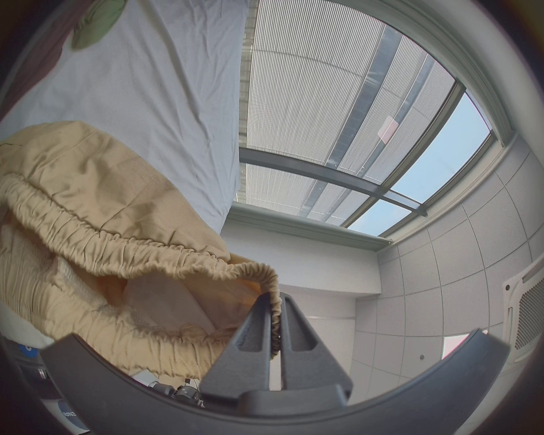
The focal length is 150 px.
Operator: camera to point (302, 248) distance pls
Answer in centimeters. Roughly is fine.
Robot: About 216 centimeters from the camera.
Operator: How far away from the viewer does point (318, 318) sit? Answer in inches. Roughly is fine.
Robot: Close to 90 inches.
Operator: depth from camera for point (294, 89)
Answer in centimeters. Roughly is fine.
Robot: It's about 88 centimeters away.
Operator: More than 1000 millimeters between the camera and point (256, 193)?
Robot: yes
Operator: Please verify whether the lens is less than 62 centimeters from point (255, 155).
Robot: no
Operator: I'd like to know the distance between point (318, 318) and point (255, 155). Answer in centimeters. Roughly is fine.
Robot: Around 281 centimeters, point to point.
